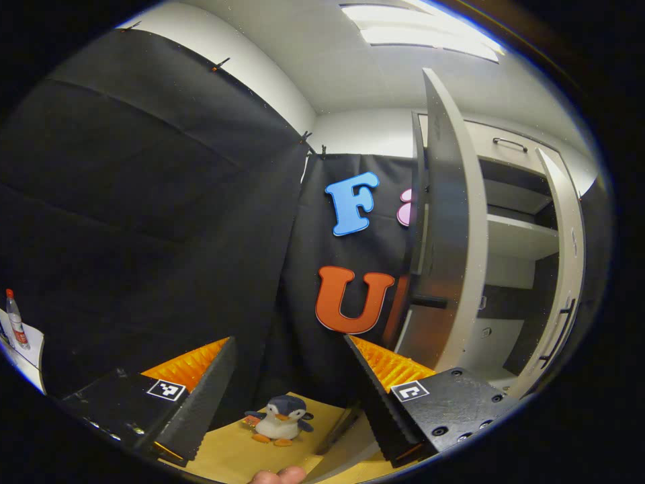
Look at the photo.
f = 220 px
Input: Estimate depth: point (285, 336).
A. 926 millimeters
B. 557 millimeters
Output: A
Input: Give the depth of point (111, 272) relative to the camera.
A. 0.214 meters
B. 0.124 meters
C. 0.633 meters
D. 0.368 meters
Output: D
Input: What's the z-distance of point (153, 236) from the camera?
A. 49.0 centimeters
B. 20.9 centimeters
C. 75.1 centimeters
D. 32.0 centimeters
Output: A
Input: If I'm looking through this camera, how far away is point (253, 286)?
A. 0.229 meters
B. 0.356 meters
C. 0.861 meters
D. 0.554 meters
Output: C
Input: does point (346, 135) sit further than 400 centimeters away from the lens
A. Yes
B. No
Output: B
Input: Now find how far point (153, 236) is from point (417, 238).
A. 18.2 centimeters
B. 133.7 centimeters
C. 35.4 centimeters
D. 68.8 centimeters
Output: D
